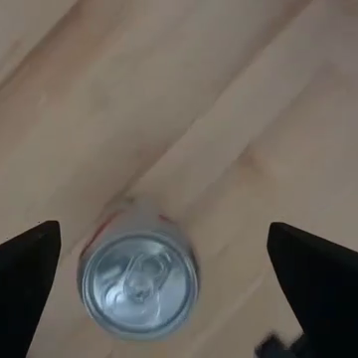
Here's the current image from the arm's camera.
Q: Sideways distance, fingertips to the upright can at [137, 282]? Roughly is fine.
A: left: 1 cm
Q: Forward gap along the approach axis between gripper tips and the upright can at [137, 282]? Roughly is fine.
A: approximately 4 cm
